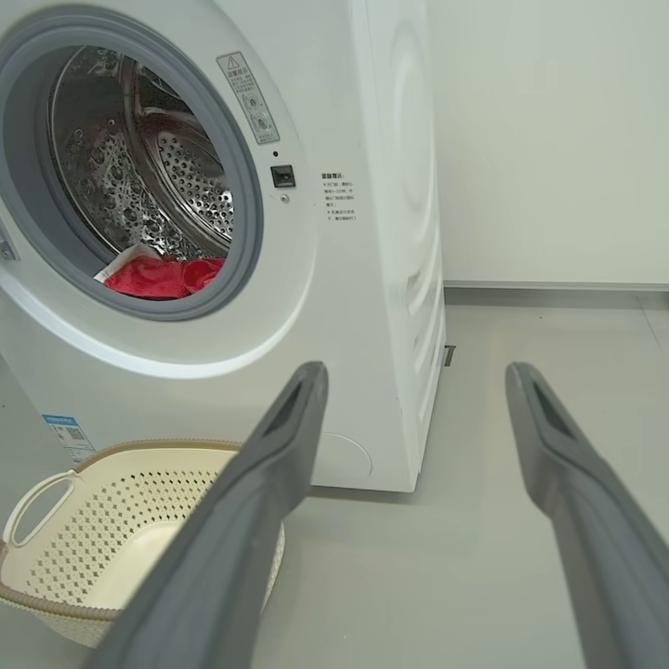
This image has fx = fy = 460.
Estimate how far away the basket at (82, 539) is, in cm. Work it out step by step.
Real size: about 22.2 cm
Edge pixels: (30, 611), (154, 440)
Apparent size = sqrt((154 - 30)^2 + (611 - 440)^2) = 211 px
Distance = focal length * real size / apparent size = 460 * 22.2 / 211 = 48.4 cm
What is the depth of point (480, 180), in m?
0.932
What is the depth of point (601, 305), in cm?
105.7
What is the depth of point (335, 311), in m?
0.477
